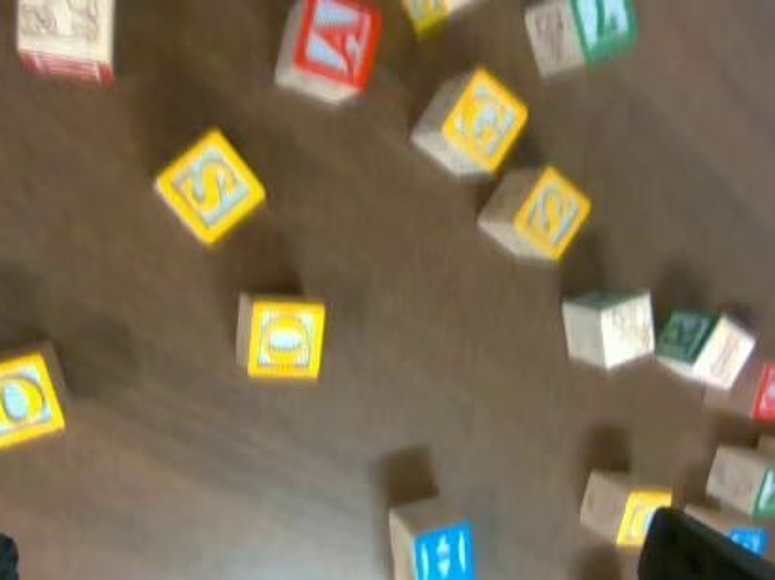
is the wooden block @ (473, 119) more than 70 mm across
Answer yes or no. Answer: No.
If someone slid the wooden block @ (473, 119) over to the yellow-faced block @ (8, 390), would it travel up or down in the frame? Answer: Down.
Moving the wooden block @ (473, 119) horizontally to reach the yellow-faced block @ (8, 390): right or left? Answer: Left.
